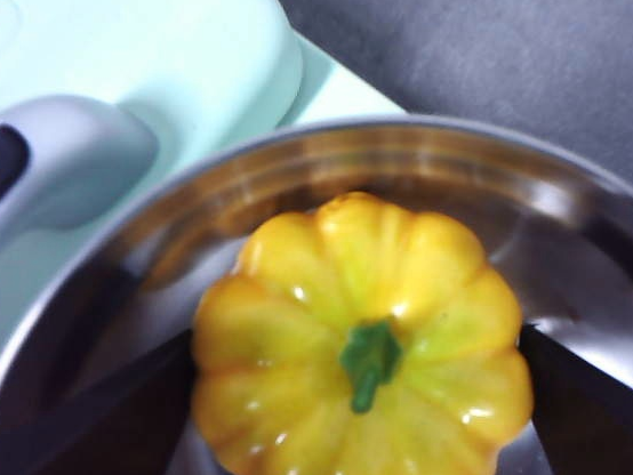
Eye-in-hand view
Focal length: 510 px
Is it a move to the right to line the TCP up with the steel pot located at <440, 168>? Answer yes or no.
Yes.

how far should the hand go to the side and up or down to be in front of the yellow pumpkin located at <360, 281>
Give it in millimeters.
I'd say 0 mm left and 22 mm up.

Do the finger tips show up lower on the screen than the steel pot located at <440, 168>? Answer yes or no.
Yes.

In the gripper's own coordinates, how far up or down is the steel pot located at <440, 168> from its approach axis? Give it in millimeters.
It's 42 mm up.

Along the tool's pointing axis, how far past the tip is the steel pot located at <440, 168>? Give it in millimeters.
The steel pot located at <440, 168>: 6 mm.

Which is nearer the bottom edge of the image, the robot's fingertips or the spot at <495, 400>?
The spot at <495, 400> is nearer the bottom of the image than the robot's fingertips.

